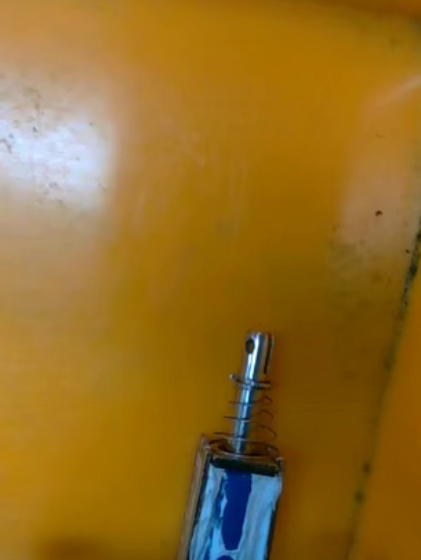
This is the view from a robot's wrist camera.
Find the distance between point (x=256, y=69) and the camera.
About 109 millimetres

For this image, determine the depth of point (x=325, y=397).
About 113 millimetres

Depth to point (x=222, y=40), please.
About 108 millimetres

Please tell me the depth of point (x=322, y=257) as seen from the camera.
About 112 millimetres

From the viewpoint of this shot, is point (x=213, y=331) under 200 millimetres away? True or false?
True

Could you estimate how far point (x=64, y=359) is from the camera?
About 108 millimetres

